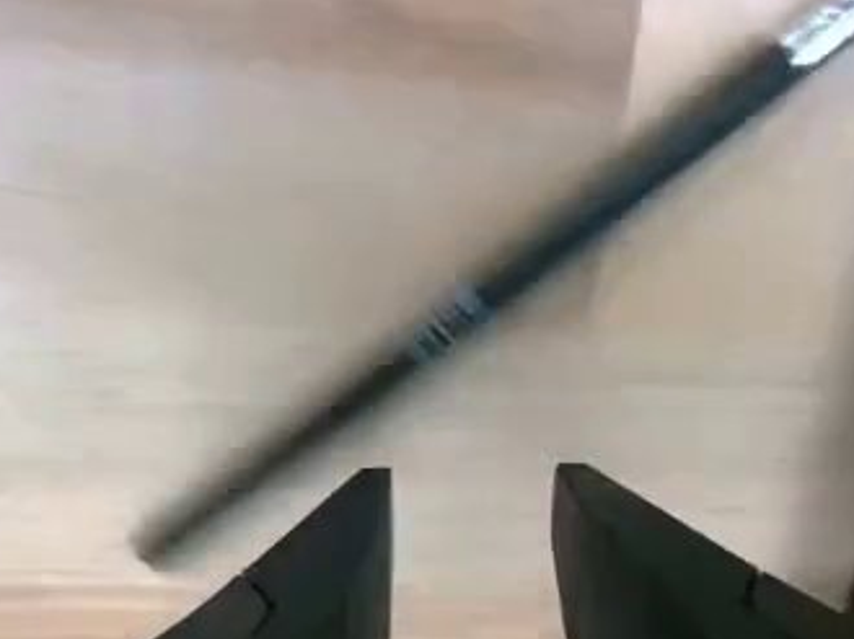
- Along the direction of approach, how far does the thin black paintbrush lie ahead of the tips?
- 0.8 cm
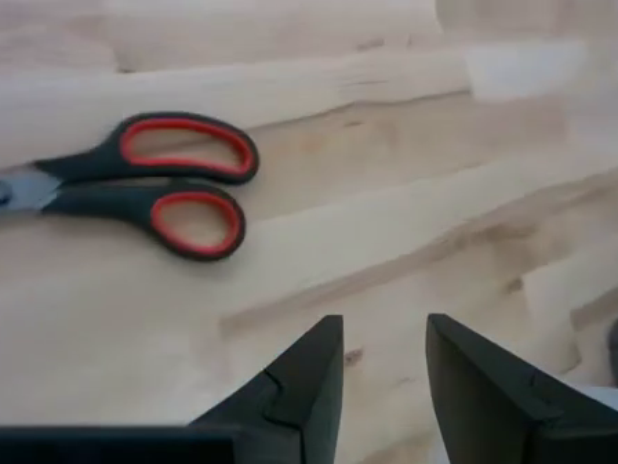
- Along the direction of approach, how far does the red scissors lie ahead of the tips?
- 10.6 cm
